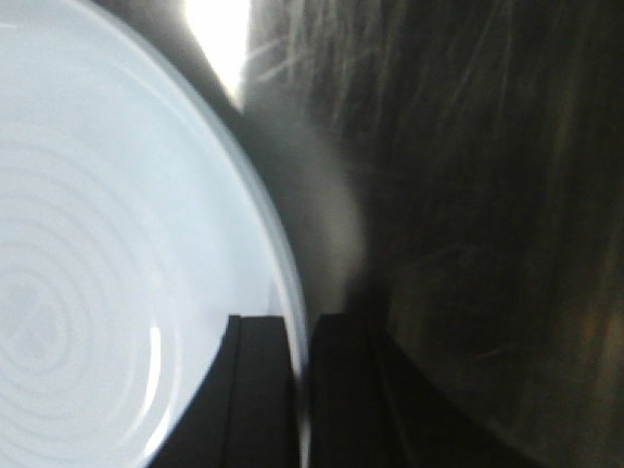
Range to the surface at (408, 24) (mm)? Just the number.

113

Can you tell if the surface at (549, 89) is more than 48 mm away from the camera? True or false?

True.

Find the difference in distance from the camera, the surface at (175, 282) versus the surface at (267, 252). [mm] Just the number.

25

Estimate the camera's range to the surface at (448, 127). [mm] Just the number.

115

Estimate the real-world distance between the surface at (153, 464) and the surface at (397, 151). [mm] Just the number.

78

